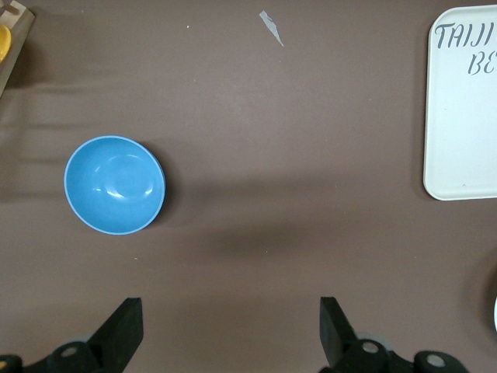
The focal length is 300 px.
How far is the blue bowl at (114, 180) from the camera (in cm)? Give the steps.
True size ≈ 13.4 cm
Opposite edges: (115, 136), (115, 234)
Size in pixels = 234 − 136 = 98 px
Depth = focal length × true size ÷ size in pixels = 300 × 13.4 ÷ 98 = 41.0 cm
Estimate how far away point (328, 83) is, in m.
0.425
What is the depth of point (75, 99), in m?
0.428
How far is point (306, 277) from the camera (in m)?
0.473
